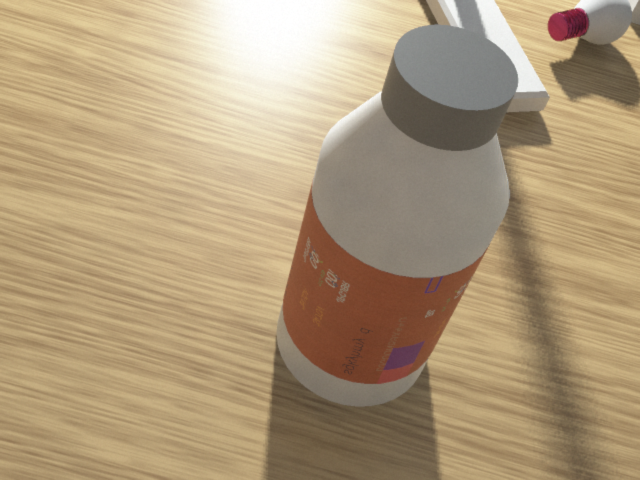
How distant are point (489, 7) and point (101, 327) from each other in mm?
245

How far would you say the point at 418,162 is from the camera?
0.661 ft

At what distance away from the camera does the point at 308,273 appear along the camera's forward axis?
0.241 m

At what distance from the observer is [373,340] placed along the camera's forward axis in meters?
0.243

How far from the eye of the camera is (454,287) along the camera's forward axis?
0.755 ft

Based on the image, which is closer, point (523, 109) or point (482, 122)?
point (482, 122)

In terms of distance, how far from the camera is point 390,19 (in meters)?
0.407

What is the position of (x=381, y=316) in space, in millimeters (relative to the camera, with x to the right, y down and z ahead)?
(17, 21, 233)

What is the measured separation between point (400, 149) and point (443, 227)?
0.88 inches

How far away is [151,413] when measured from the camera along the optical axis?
26.0cm

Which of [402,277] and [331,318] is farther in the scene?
[331,318]

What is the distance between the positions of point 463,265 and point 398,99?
51mm

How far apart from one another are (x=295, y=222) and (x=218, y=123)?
0.057m

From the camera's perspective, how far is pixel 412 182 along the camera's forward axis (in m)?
0.203

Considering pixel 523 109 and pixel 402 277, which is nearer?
pixel 402 277

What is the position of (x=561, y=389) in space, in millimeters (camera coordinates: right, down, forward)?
(83, 51, 291)

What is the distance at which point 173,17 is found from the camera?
379 millimetres
